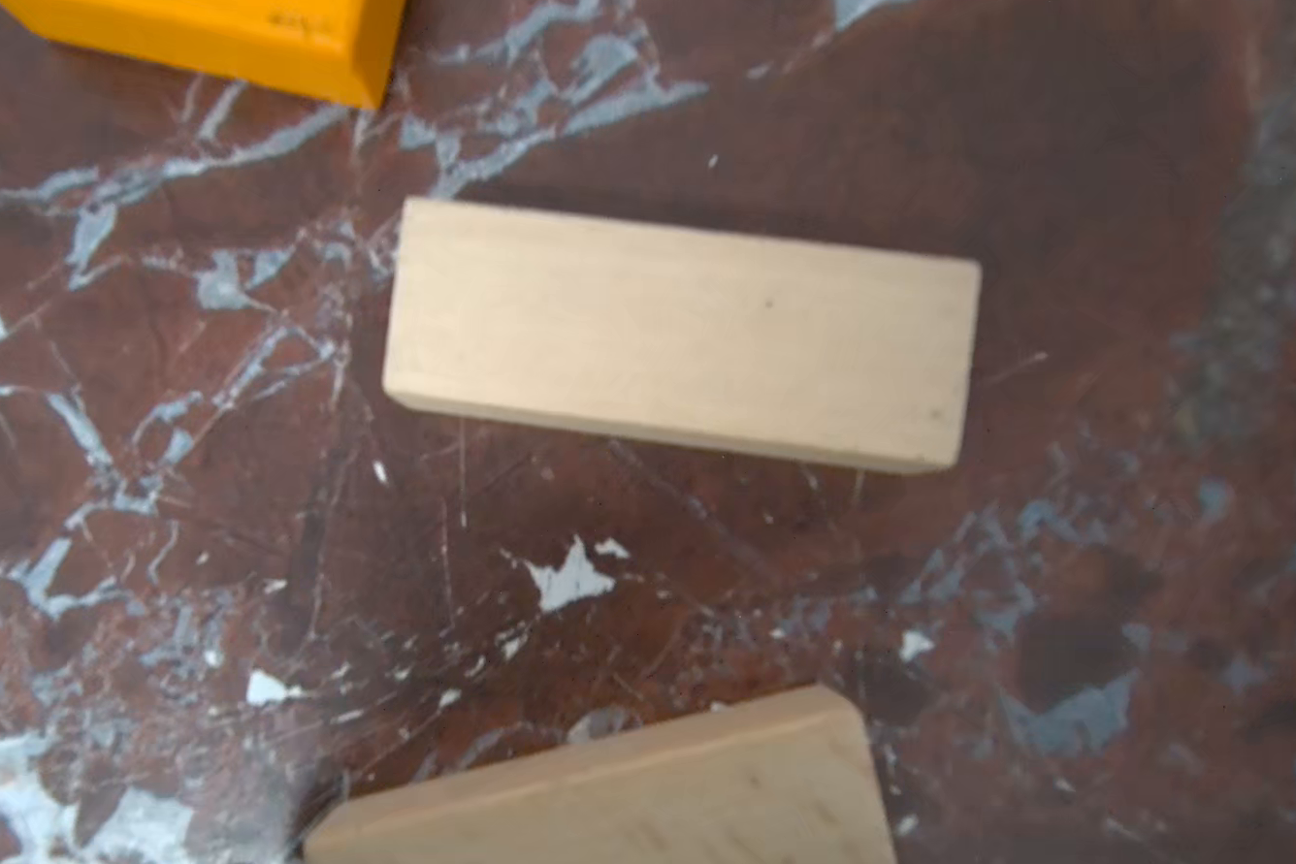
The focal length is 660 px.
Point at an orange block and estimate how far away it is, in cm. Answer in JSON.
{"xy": [278, 12], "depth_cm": 8.9}
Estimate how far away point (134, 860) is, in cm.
10.4
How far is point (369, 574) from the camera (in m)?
0.102
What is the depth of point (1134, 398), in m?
0.096
